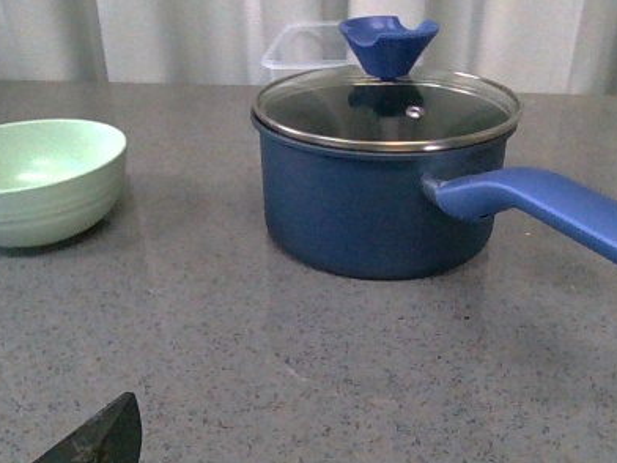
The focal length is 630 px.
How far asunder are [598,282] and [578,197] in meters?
0.142

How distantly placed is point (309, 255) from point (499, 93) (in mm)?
166

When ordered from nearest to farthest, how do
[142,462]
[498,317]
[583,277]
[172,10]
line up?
[142,462] → [498,317] → [583,277] → [172,10]

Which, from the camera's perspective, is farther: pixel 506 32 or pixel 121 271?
pixel 506 32

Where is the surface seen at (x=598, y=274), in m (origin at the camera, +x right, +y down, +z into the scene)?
(0.184, 0.027, 0.388)

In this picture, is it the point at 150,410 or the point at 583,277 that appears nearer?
the point at 150,410

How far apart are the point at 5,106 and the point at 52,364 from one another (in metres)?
0.515

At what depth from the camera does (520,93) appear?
30.00 inches

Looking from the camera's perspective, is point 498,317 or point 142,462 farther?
point 498,317

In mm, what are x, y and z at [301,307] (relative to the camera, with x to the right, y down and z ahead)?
(-4, 44, 363)

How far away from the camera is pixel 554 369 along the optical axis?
30.9 centimetres

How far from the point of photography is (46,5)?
80.0 centimetres

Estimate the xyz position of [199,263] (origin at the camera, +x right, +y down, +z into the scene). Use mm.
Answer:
(-70, 21, 409)

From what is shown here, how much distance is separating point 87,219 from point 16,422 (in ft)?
0.557

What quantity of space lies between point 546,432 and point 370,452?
0.264 ft

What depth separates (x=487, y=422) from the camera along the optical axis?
0.909 ft

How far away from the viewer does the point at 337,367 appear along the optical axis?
31.4cm

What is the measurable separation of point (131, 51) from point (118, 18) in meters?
0.041

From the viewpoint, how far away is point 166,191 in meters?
0.513

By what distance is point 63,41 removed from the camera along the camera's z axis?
828 millimetres

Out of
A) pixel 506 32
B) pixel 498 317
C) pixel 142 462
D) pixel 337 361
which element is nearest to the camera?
pixel 142 462

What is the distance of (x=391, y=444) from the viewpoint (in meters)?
0.267

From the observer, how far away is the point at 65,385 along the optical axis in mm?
308
